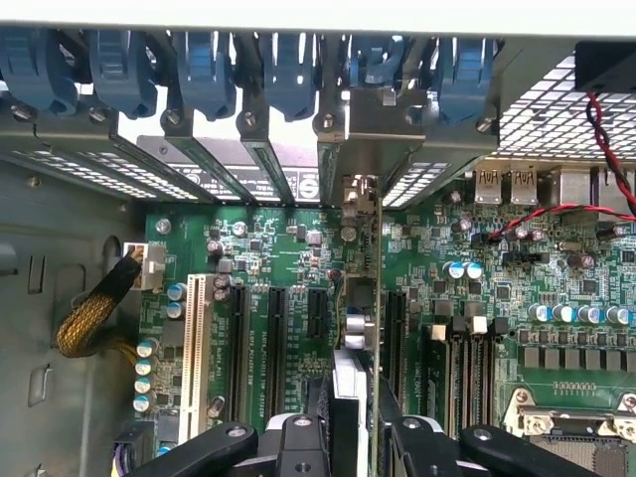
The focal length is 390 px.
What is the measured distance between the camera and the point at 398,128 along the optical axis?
0.331 ft

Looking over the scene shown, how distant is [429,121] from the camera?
0.331 feet

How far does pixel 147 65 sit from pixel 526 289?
202 millimetres

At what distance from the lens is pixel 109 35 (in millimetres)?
87

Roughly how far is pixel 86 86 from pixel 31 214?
6.5cm

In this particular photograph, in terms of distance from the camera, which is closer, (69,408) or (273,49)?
(273,49)

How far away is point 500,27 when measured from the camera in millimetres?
61

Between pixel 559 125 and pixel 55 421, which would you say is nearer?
pixel 559 125

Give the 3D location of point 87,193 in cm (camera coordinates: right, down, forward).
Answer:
(-10.3, -2.2, 17.4)

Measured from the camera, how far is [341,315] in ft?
0.678

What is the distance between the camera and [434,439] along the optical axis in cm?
10.0

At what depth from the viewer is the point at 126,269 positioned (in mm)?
161

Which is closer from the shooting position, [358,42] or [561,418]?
[358,42]

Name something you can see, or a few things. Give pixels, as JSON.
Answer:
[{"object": "gpu", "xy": [363, 214]}]

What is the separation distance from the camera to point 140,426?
0.200 metres

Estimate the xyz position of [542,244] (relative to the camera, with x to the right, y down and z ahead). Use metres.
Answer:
(0.120, 0.001, 0.208)

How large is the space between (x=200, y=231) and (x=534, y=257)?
0.176m

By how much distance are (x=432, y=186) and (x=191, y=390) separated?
0.151 meters
